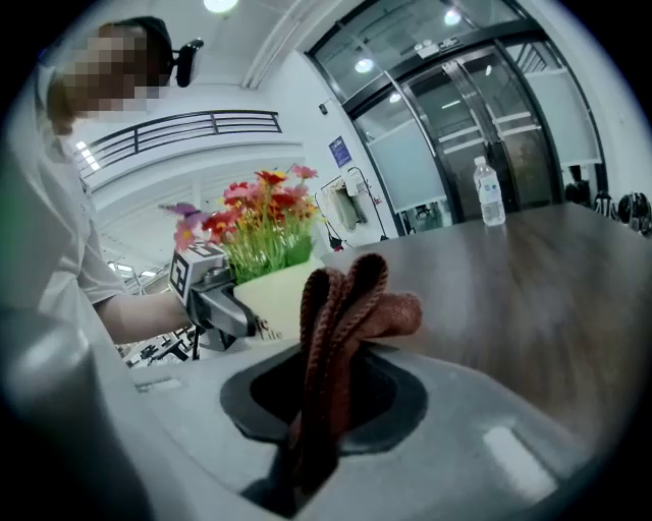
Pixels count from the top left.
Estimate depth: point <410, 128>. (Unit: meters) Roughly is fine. 1.7 metres
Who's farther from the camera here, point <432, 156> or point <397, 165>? point <397, 165>
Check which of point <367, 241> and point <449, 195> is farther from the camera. point <367, 241>
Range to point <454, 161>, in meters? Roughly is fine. 1.5 metres
